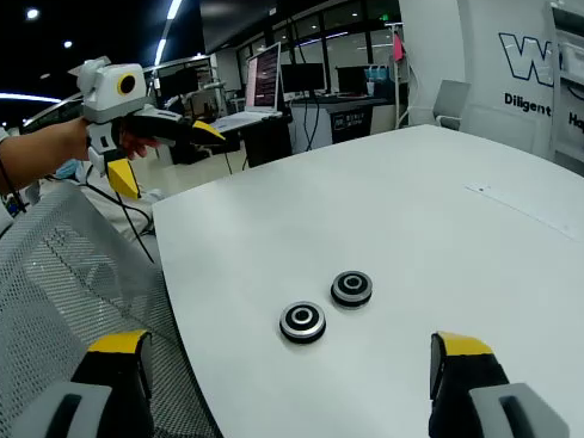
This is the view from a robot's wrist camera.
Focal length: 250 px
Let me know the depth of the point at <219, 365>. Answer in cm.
20.3

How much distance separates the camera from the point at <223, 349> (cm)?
22.0

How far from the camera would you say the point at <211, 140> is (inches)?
10.9

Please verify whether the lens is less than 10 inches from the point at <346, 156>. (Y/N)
N

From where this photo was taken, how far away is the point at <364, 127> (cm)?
237.2

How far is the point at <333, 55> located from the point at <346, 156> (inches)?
169.3

